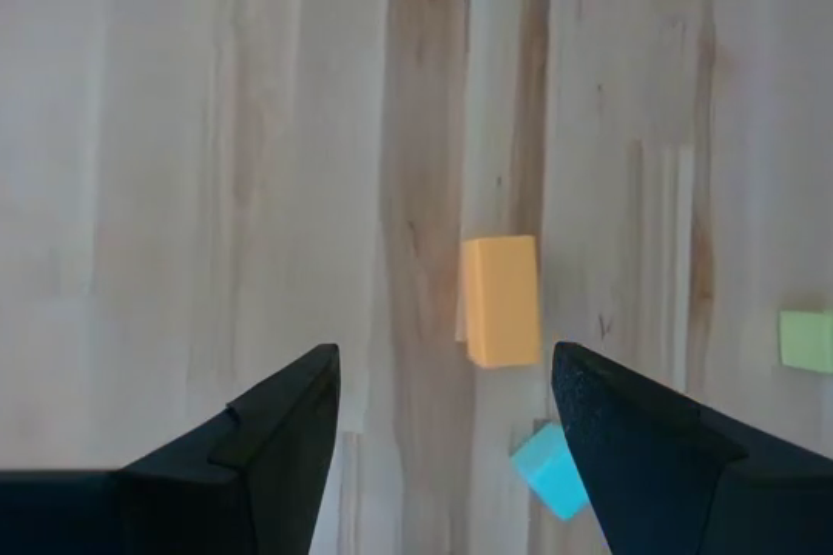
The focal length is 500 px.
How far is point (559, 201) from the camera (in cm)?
26.5
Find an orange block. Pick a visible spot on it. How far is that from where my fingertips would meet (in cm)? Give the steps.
Where the fingertips would meet: at (454, 369), depth ≈ 11.0 cm
Orange block: at (499, 256), depth ≈ 23.2 cm
Forward = object depth − fingertip depth = 23.2 − 11.0 = 12.2 cm
Right of the fingertips ≈ 3.2 cm
Down from the fingertips ≈ -3.1 cm
Total distance = √(forward² + right² + down²) = √(12.2² + 3.2² + (-3.1)²) = 13.0 cm
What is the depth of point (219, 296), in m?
0.240
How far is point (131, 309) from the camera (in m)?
0.234
